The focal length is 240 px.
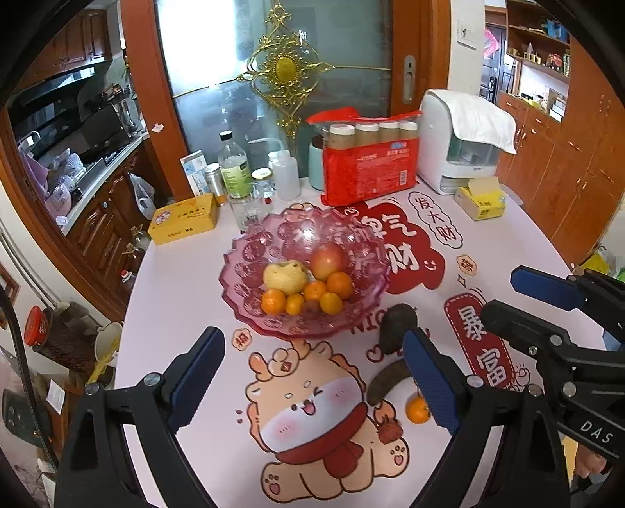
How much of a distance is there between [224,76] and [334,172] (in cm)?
39.2

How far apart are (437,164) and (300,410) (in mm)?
638

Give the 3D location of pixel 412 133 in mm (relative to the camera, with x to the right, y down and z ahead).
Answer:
(255, -331, 502)

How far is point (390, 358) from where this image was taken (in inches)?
13.20

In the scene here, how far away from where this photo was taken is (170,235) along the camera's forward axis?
0.531 m

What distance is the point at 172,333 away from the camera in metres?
0.380

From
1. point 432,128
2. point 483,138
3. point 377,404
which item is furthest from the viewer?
point 432,128

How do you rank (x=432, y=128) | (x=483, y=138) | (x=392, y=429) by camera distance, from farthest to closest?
(x=432, y=128) > (x=483, y=138) > (x=392, y=429)

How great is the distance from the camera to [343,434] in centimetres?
26.8

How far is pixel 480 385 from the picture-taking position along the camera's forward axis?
6.0 centimetres

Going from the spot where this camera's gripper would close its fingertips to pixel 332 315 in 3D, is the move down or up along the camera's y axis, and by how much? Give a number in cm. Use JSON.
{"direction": "down", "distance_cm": 4.1}

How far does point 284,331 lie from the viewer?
0.315 m

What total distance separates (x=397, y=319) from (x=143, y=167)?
2100 mm

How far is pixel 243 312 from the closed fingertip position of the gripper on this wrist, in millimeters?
225

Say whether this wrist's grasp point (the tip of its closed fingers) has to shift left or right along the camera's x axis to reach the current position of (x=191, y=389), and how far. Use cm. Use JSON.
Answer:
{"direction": "left", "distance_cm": 4.4}

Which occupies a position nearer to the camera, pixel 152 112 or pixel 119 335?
pixel 152 112

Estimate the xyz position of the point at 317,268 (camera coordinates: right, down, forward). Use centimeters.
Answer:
(1.1, 0.6, 39.6)

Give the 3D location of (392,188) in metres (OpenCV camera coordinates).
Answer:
(0.215, -0.202, 0.587)

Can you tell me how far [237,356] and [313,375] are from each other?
12.5 cm

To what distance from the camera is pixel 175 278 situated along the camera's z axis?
0.463m

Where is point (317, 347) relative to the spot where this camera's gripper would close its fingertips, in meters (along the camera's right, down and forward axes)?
(0.010, 0.093, 0.226)

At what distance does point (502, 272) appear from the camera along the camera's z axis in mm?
415

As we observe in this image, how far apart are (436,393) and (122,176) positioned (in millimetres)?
1929

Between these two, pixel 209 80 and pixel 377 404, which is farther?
pixel 209 80

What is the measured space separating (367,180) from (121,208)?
1592 mm

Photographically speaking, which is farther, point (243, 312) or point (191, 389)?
point (243, 312)

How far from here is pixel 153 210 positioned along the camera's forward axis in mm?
1478
